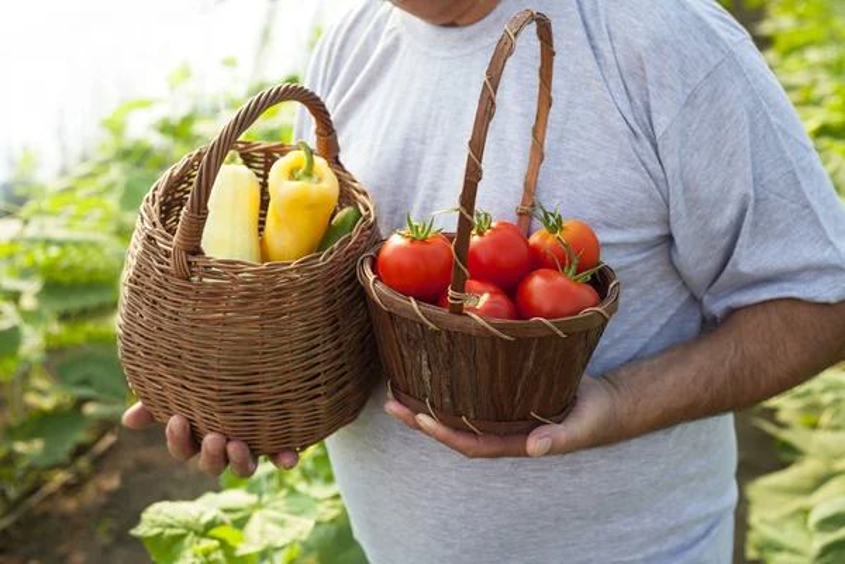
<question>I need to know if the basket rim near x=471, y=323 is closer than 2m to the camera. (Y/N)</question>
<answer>Y</answer>
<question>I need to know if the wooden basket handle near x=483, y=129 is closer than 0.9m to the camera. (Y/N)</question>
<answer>N</answer>
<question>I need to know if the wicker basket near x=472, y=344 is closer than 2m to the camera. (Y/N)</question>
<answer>Y</answer>
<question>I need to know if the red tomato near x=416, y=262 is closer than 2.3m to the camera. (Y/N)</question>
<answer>Y</answer>
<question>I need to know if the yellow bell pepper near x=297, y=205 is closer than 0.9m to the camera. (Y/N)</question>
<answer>N</answer>
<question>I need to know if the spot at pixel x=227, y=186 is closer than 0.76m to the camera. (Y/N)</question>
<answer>N</answer>
